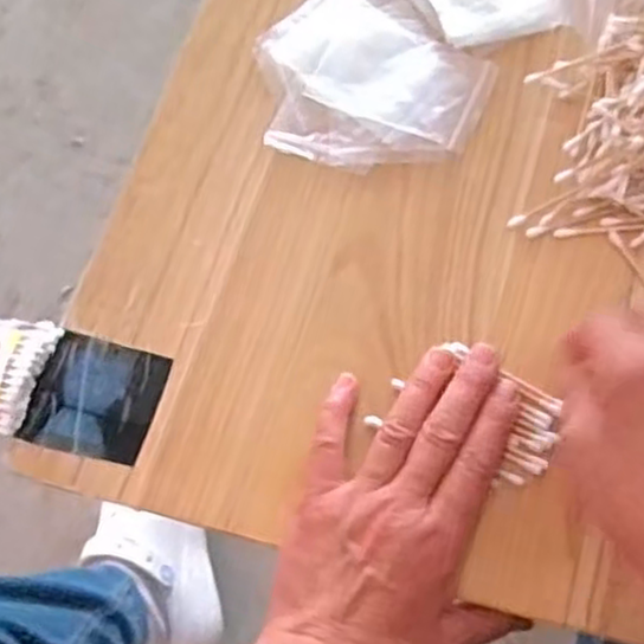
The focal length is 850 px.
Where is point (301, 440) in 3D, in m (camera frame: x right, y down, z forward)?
(-0.010, 0.061, 0.437)

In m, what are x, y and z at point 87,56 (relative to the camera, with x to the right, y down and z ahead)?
(-0.321, -0.366, 1.206)

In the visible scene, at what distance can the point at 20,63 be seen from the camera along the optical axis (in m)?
1.214

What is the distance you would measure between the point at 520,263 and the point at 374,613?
0.200 meters

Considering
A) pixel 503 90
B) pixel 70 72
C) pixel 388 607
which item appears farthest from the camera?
pixel 70 72

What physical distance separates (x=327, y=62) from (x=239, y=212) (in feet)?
0.357

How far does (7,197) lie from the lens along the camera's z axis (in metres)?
1.111

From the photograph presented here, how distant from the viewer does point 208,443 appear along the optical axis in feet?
1.458

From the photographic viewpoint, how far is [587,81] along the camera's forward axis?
480 mm

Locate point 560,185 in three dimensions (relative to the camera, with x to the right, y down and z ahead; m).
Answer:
(0.133, -0.076, 0.464)

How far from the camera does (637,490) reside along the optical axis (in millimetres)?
334

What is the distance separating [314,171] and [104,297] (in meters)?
0.137

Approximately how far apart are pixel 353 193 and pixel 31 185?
0.745m

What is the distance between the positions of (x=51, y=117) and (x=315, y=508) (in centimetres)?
90.4

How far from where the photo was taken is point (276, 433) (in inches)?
17.38

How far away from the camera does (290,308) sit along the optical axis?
0.467m

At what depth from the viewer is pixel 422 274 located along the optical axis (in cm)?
46.4

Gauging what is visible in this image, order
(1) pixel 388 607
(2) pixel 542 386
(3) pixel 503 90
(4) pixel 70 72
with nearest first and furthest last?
(1) pixel 388 607 → (2) pixel 542 386 → (3) pixel 503 90 → (4) pixel 70 72

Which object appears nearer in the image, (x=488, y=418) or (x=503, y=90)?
(x=488, y=418)

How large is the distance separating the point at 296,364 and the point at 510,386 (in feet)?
0.371

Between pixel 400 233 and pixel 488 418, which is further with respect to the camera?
pixel 400 233

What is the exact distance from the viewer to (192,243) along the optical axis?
19.35 inches
